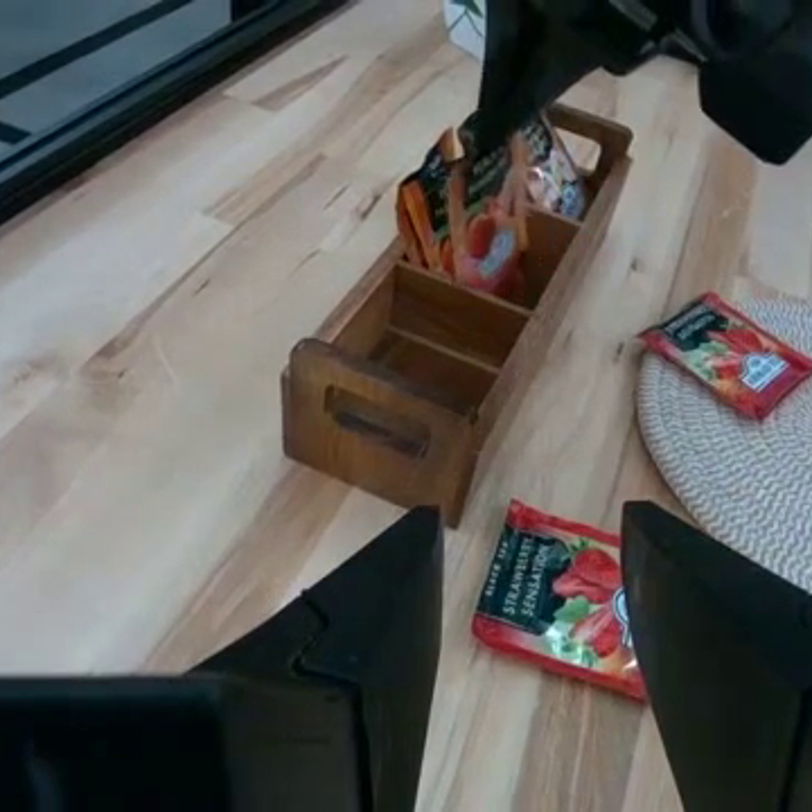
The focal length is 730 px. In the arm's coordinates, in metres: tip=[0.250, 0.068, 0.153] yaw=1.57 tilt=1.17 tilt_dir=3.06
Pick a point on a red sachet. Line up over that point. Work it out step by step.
Red sachet: pixel (549, 619)
Spot straight below the gripper: below the picture
Error right in the picture ≈ 0.043 m
Error up in the picture ≈ 0.076 m
Picture right, in the arm's axes = (cos(yaw), sin(yaw)) = (cos(1.57), sin(1.57)) = (0.001, 1.000)
Picture up, in the arm's axes = (-sin(yaw), cos(yaw)) = (-1.000, 0.001)
Move = error right * picture right + error up * picture up = 0.043 * (0.001, 1.000) + 0.076 * (-1.000, 0.001) = (-0.076, 0.043) m
Target = tip + move = (0.250, 0.068) + (-0.076, 0.043) = (0.174, 0.111) m
Distance to move = sqrt((-0.076)^2 + 0.043^2) = 0.087 m
Lined up to begin with (within 0.02 m)? 0.087 >= 0.02, so no
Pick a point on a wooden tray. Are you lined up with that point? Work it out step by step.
Wooden tray: pixel (400, 382)
Spot straight below the gripper: below the picture
Error right in the picture ≈ -0.021 m
Error up in the picture ≈ 0.124 m
Picture right, in the arm's axes = (cos(yaw), sin(yaw)) = (cos(1.57), sin(1.57)) = (0.001, 1.000)
Picture up, in the arm's axes = (-sin(yaw), cos(yaw)) = (-1.000, 0.001)
Move = error right * picture right + error up * picture up = -0.021 * (0.001, 1.000) + 0.124 * (-1.000, 0.001) = (-0.124, -0.021) m
Target = tip + move = (0.250, 0.068) + (-0.124, -0.021) = (0.126, 0.047) m
Distance to move = sqrt((-0.124)^2 + (-0.021)^2) = 0.126 m
Lined up (within 0.02 m)? 0.126 >= 0.02, so no
